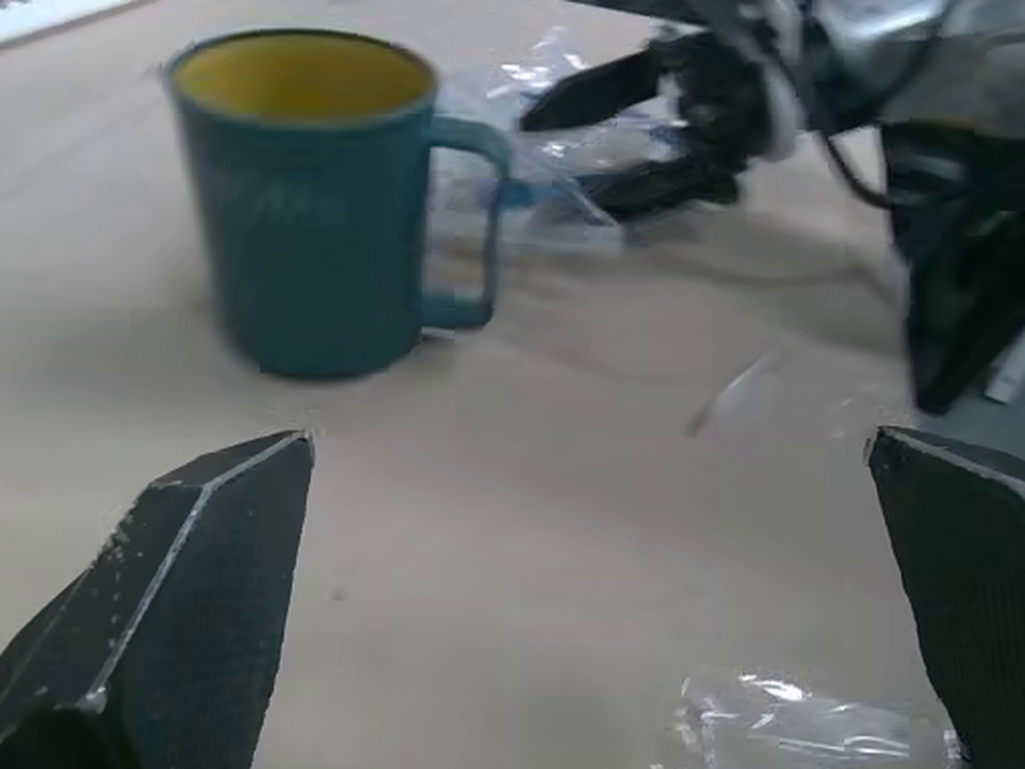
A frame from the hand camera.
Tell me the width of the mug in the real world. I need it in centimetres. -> 10.2
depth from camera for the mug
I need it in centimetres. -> 23.7
